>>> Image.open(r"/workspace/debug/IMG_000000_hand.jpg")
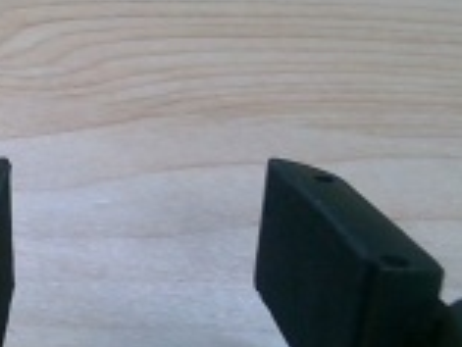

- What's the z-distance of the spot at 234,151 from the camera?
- approximately 15.7 cm
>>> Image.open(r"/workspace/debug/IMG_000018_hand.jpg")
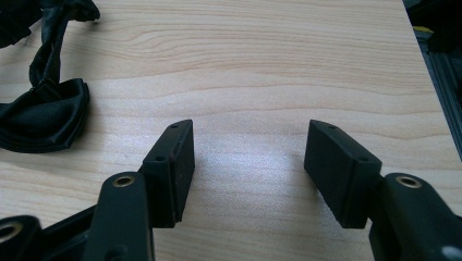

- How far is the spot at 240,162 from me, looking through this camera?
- approximately 11.3 cm
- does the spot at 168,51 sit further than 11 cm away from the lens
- yep
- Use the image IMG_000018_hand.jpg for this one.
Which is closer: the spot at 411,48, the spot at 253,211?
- the spot at 253,211
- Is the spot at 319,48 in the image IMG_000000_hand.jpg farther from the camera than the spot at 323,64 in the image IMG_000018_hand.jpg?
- yep
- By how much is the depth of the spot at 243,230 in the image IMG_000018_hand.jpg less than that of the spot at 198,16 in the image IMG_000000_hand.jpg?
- 8.0 cm
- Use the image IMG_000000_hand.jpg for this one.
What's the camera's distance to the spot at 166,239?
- approximately 14.3 cm
